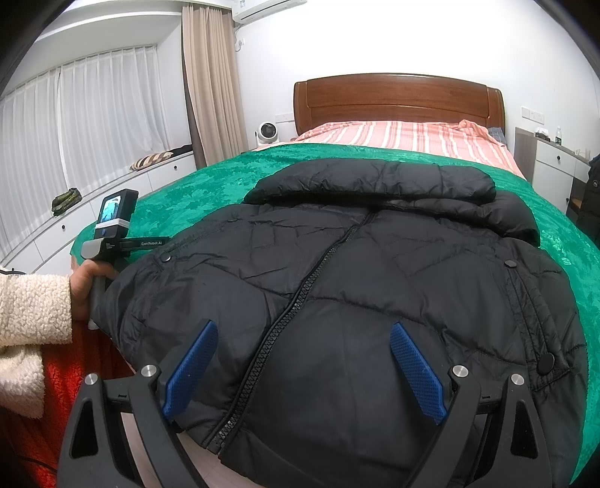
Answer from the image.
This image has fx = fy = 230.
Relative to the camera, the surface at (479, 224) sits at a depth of 0.247 m.
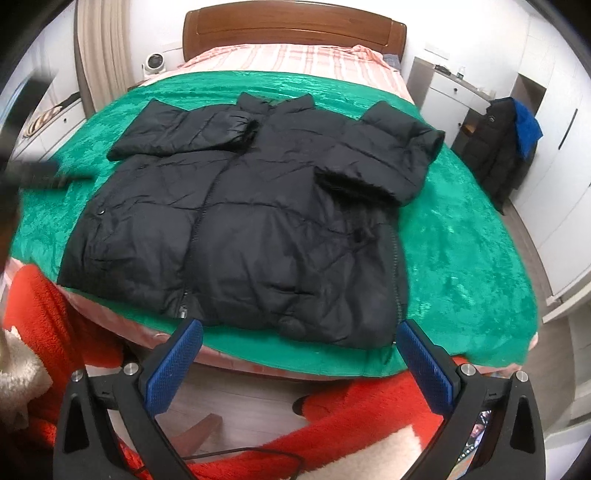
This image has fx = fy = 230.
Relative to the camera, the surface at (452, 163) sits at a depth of 0.481 m.
